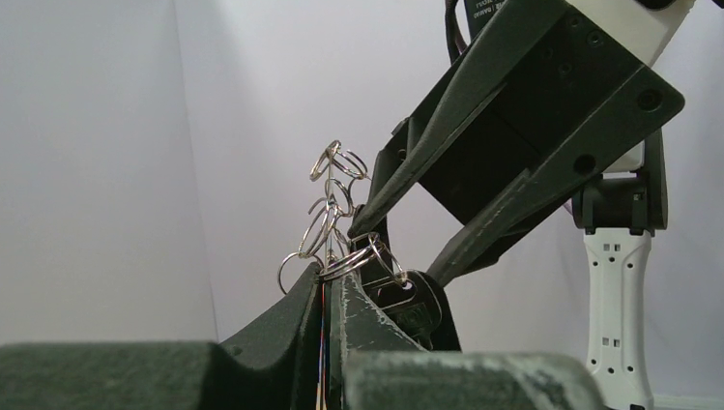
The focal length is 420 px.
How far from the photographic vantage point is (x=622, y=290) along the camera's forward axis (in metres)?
0.465

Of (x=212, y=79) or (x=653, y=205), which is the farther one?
(x=212, y=79)

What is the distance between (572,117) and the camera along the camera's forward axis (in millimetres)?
173

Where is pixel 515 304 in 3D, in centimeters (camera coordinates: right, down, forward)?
(28.2, 18.2, 77.2)

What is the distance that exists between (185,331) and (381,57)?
718mm

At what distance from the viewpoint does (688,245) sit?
67.2cm

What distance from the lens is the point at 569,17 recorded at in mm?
163

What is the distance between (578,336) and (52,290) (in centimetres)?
89.0

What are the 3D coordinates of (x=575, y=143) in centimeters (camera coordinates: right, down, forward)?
(7.9, -2.3, 15.4)

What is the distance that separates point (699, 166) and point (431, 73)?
0.455 m

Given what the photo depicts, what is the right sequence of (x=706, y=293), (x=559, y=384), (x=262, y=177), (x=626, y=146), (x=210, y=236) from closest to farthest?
1. (x=559, y=384)
2. (x=626, y=146)
3. (x=706, y=293)
4. (x=262, y=177)
5. (x=210, y=236)

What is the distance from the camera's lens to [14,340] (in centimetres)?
59.6

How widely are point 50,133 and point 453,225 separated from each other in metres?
0.713

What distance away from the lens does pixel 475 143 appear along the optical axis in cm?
19.1

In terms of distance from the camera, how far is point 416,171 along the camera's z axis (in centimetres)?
15.0

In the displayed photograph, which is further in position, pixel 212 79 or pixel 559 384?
pixel 212 79

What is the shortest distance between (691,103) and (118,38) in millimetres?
1020

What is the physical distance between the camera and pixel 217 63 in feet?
3.023

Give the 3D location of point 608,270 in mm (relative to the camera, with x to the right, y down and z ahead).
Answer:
(278, 73, 472)

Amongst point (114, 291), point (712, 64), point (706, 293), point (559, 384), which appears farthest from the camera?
point (114, 291)

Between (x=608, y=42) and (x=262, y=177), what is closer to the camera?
(x=608, y=42)

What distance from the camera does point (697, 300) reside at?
679mm

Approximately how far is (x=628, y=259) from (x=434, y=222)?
0.372m
